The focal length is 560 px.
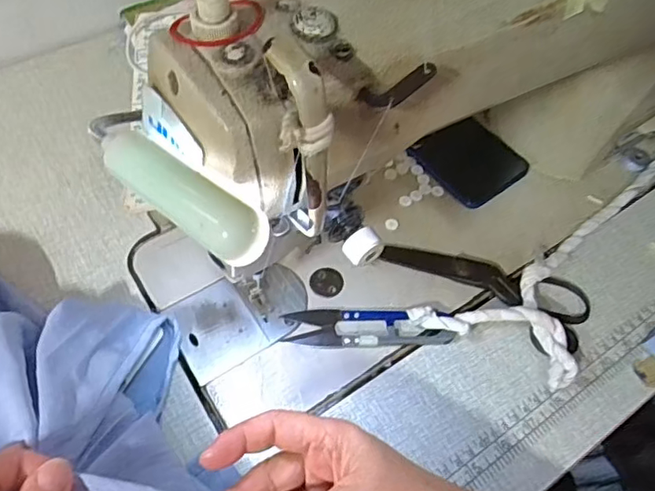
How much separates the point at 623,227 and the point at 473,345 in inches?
6.69

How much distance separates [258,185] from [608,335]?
30.5 cm

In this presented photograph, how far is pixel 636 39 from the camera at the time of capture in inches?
13.67

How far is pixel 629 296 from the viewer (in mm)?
425

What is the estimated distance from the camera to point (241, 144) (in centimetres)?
21.3

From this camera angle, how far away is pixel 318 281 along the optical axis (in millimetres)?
415

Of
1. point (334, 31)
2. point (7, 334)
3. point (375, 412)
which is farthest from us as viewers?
point (375, 412)

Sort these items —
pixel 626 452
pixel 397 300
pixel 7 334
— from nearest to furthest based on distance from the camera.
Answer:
pixel 7 334, pixel 397 300, pixel 626 452

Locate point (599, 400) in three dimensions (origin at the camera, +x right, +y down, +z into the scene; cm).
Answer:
(18.4, 10.4, 38.3)

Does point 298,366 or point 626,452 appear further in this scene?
point 626,452

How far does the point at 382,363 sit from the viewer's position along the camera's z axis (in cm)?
38.7

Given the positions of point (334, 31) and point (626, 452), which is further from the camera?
point (626, 452)

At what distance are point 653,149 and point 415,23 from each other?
36.0 cm

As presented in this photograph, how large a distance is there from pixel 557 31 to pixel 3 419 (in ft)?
1.17

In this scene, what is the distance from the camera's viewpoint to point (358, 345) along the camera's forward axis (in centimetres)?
38.5

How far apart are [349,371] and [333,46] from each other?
227 millimetres

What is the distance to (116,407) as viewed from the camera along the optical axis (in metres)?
0.33

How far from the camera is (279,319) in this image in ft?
1.30

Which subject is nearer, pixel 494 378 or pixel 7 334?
pixel 7 334

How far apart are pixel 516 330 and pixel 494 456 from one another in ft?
0.30

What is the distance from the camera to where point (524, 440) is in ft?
1.20

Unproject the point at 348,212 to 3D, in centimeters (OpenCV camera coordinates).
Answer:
(1.1, -1.8, 29.2)

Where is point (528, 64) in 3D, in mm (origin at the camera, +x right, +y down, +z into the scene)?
(104, -94, 286)
